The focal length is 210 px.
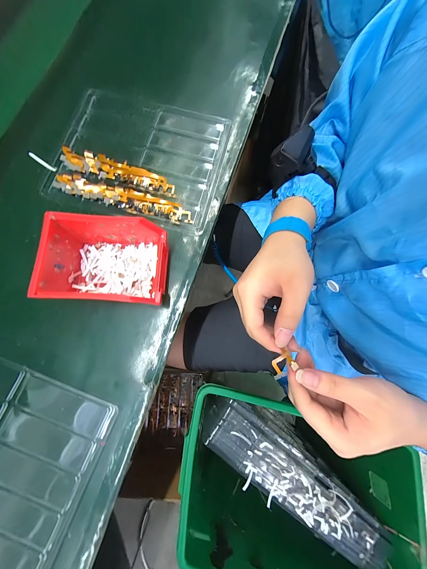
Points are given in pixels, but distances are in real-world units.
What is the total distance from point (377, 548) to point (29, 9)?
1.651 meters

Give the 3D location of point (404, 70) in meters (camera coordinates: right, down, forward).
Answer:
(0.151, -0.169, 0.162)

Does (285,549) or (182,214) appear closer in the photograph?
(182,214)

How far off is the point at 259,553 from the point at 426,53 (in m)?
0.751

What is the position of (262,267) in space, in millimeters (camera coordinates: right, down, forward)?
(47, -16, 196)

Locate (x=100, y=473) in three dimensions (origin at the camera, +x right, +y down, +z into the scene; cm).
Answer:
(-14.2, 23.8, 25.8)

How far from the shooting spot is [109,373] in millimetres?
281

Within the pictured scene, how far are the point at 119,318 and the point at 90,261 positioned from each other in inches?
3.85

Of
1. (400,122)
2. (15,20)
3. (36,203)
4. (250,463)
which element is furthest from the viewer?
(15,20)

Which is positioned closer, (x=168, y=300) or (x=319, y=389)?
(x=319, y=389)

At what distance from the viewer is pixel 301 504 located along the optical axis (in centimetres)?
40.3

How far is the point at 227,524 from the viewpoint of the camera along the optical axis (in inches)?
17.52

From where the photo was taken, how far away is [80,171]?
342mm

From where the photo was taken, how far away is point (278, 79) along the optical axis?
82.5cm

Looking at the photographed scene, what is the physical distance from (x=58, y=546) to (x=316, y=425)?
0.344m

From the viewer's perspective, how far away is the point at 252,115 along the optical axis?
38.4cm

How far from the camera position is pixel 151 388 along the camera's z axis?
11.04 inches

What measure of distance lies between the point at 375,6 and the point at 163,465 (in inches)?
68.62

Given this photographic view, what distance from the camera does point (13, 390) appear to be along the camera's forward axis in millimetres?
278

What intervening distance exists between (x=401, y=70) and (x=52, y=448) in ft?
1.754

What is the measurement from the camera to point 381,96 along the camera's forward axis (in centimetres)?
18.0

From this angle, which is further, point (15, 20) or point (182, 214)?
point (15, 20)

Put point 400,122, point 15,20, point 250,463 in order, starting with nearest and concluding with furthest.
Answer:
point 400,122 < point 250,463 < point 15,20
